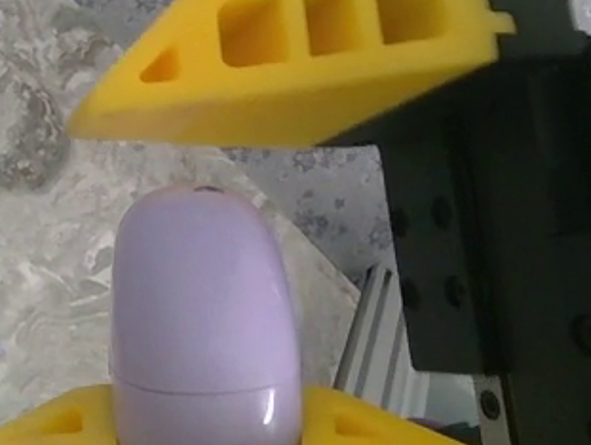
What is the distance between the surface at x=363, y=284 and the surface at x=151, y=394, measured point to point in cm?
75.0 centimeters
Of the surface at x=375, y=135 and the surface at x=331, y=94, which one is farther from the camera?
the surface at x=375, y=135
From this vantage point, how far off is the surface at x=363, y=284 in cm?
81.6 centimeters
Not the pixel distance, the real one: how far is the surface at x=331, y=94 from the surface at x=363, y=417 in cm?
5.3 centimeters
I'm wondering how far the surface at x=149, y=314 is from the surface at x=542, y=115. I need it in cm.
9.2 centimeters
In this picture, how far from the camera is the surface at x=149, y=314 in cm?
7.4 centimeters
